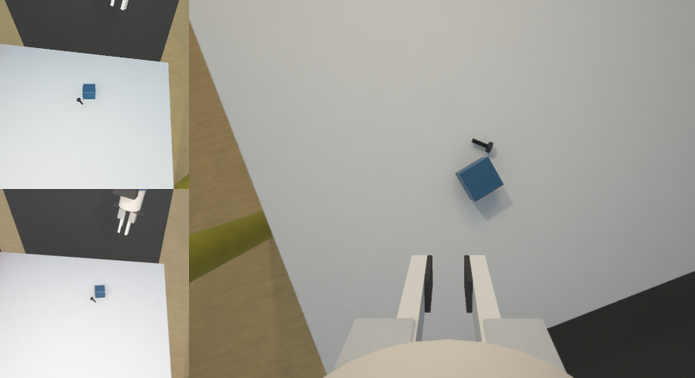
Q: What's the as-the-crow-flies distance from point (294, 252) to the bolt @ (484, 145) in mm? Number only.
A: 272
Q: Which lies at the greater depth: the block @ (479, 178) or point (649, 269)?
A: point (649, 269)
Q: I'd like to know which is nearer the camera: point (689, 83) or point (190, 342).
A: point (689, 83)
Q: From this vantage point, how far off is point (578, 368) in mm? Number only.
A: 689
Q: What's the range from the camera to the bolt @ (484, 145) in mm? Number only.
A: 418
Q: Depth estimate for point (457, 316), please. (Unit: mm) Number only.
A: 439
Q: how far apart the block @ (479, 178) and point (578, 368)
(Unit: mm) Number only.
A: 544
Q: Depth to point (523, 270), please. (Unit: mm) Number only.
A: 446
